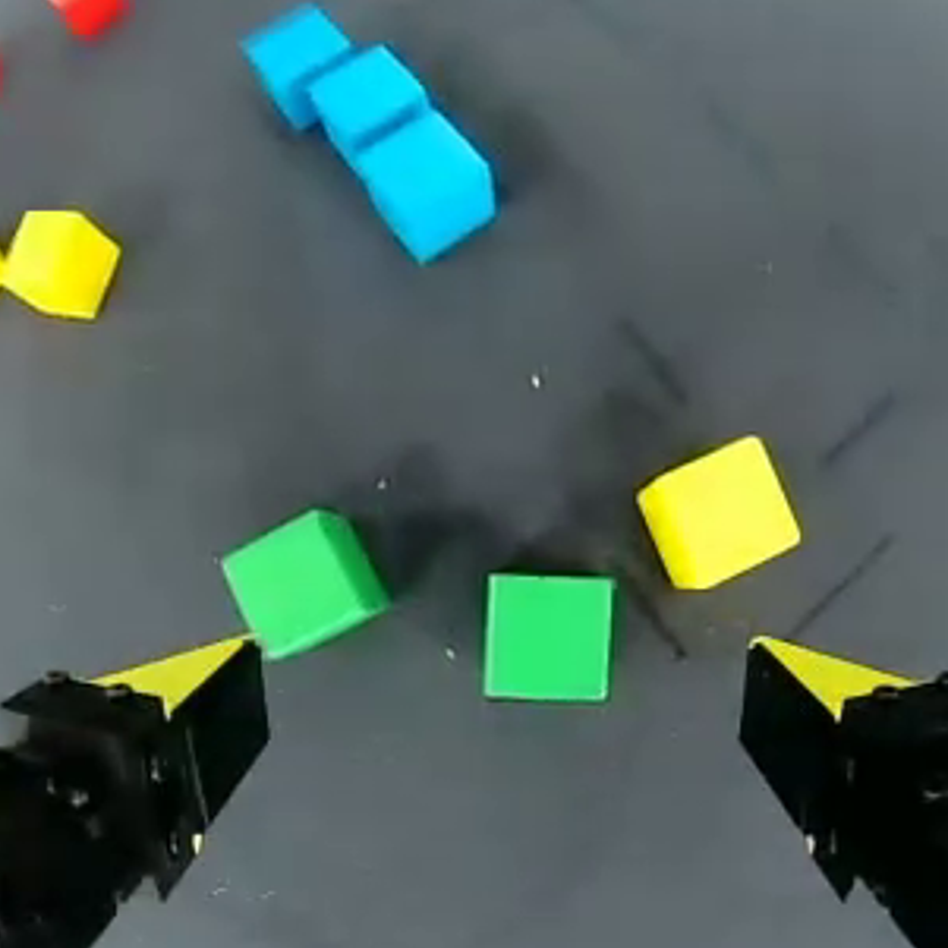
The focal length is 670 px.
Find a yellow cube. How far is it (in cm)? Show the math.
Pixel: (719, 518)
Opposite edges: (693, 460), (745, 572)
Apparent size = √((745 - 693)² + (572 - 460)²) = 123 px
True size ≈ 3.1 cm
Depth = focal length · true size / apparent size = 670 · 3.1 / 123 = 16.9 cm
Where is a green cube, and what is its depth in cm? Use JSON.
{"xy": [307, 587], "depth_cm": 15.5}
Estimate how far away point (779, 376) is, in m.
0.197
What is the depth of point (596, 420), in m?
0.195
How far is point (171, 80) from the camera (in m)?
0.234
